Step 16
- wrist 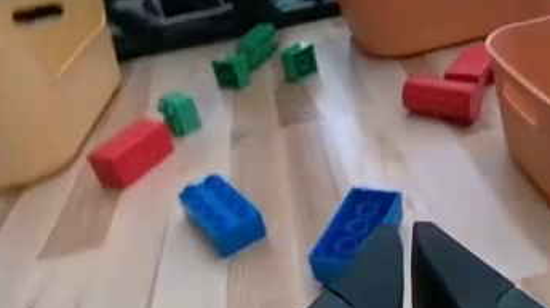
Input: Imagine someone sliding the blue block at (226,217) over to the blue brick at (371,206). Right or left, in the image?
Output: right
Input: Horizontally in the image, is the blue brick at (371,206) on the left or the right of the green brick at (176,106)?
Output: right
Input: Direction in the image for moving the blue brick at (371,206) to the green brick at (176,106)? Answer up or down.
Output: up
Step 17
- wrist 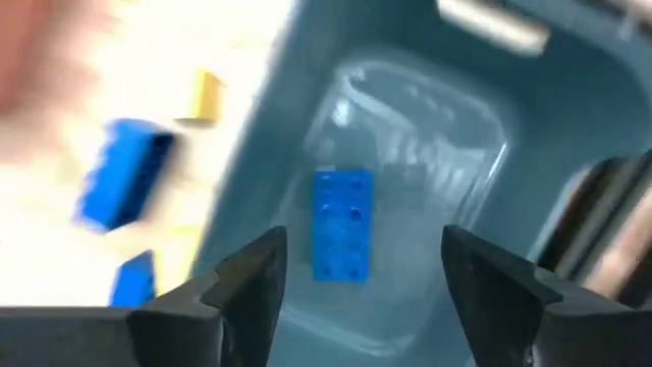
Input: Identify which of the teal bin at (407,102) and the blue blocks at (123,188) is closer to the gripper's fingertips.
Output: teal bin
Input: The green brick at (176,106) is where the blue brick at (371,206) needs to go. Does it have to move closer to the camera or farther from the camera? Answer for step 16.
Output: farther
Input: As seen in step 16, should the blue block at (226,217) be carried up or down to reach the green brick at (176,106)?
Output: up
